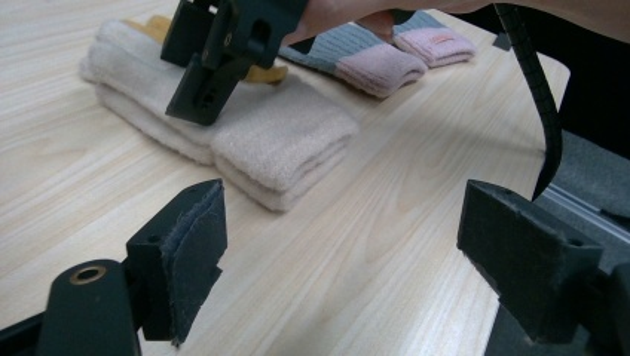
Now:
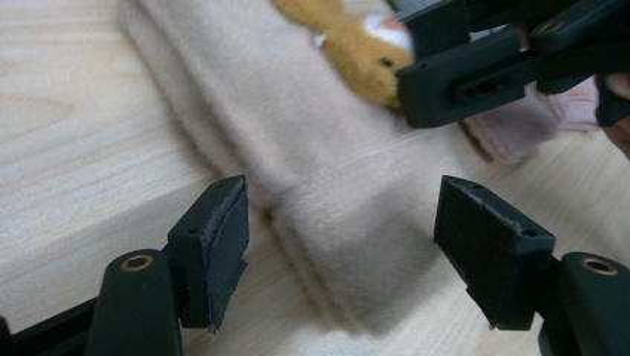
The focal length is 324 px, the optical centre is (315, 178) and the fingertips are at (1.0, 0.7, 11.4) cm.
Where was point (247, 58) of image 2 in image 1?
[172, 82]
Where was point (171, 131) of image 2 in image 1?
[147, 144]
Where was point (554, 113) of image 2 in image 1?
[423, 55]
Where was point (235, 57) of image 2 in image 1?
[163, 86]
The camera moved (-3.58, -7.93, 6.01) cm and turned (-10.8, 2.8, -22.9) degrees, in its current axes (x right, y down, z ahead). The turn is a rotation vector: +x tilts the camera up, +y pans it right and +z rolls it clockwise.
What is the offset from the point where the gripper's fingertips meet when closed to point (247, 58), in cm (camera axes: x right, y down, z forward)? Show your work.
In image 1: (172, 82)
Lens distortion: small
With the camera's turn undone = (172, 82) rotated by (10.8, -2.8, 22.9) degrees = (206, -50)
Disparity in y = -50 − 58 = -108 px
Pixels from centre = -50 − 178 = -228 px
Depth = (focal length × move down − pixels from centre × move ahead) ÷ disparity = (324 × (-7.93) − (-228) × 6.01) ÷ (-108) = (-2569.32 − (-1370.28)) ÷ (-108) = -1199.04 ÷ (-108) = 11.1 cm
Right of the camera = (x − centre x) × depth ÷ focal length = (247 − 315) × 11.1 ÷ 324 = -2.3 cm
Down from the camera = (y − centre y) × depth ÷ focal length = (58 − 178) × 11.1 ÷ 324 = -4.1 cm
From the fingertips = (right, down, depth) − fingertips = (-2.3, -4.1, 11.1) − (1.0, 0.7, 11.4) = (-3.3, -4.8, -0.3) cm
Would closing now pinch that exact spot? no
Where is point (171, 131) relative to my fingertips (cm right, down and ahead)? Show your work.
In image 1: (147, 144)
Lens distortion: small
With the camera's turn undone = (147, 144) rotated by (10.8, -2.8, 22.9) degrees = (158, 7)
Disparity in y = 7 − 131 = -124 px
Pixels from centre = 7 − 178 = -171 px
Depth = (focal length × move down − pixels from centre × move ahead) ÷ disparity = (324 × (-7.93) − (-171) × 6.01) ÷ (-124) = (-2569.32 − (-1027.71)) ÷ (-124) = -1541.61 ÷ (-124) = 12.4 cm
Right of the camera = (x − centre x) × depth ÷ focal length = (171 − 315) × 12.4 ÷ 324 = -5.5 cm
Down from the camera = (y − centre y) × depth ÷ focal length = (131 − 178) × 12.4 ÷ 324 = -1.8 cm
From the fingertips = (right, down, depth) − fingertips = (-5.5, -1.8, 12.4) − (1.0, 0.7, 11.4) = (-6.5, -2.5, 1.0) cm
Would closing now pinch that exact spot? no
